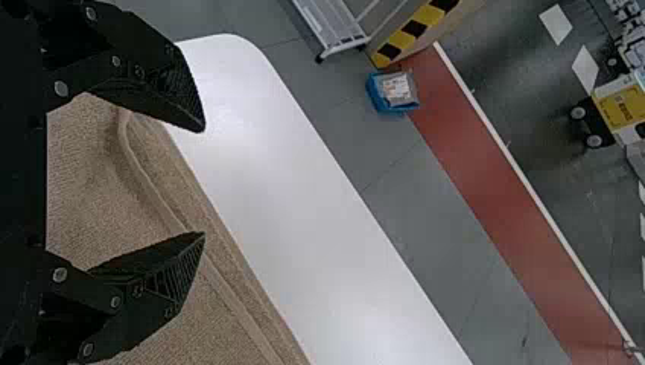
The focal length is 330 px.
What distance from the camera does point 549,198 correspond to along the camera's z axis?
272.5 centimetres

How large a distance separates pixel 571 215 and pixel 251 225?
11.237 ft

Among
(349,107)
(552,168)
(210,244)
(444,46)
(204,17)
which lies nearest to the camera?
(210,244)

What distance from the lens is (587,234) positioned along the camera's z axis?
291.3cm

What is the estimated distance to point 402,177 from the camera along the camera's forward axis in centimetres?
172.2

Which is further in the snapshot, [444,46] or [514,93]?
[514,93]

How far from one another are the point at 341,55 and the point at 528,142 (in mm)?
2089

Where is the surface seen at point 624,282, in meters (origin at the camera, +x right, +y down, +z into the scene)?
(2.740, 0.918, 2.965)

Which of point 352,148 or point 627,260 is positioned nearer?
point 352,148

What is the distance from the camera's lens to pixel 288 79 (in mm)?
1511

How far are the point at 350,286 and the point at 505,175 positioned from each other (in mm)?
2475

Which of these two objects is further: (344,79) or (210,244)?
(344,79)

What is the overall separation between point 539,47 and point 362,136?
162.24 inches

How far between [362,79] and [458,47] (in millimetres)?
1482

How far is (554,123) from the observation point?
138.87 inches

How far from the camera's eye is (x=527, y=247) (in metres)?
2.203

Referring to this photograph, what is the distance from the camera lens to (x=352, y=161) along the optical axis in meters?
1.554

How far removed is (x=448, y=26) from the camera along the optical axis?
1988mm

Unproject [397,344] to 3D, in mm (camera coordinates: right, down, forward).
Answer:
(74, 160, 322)

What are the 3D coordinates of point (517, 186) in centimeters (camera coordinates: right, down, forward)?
(146.8, 3.9, 246.0)

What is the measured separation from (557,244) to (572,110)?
248.8 cm

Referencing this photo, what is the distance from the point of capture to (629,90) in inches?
139.49

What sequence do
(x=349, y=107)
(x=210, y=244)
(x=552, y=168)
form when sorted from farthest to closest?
(x=552, y=168) > (x=349, y=107) > (x=210, y=244)
